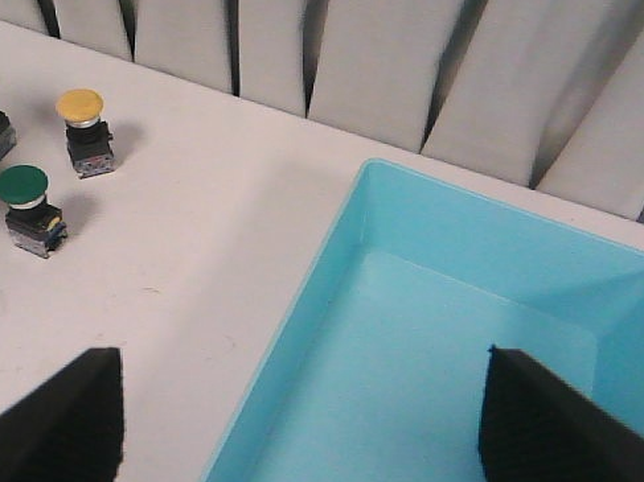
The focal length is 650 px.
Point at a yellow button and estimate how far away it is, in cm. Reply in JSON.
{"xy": [82, 104], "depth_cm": 55.6}
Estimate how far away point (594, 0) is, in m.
0.498
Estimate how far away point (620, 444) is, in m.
0.083
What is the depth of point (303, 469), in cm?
45.8
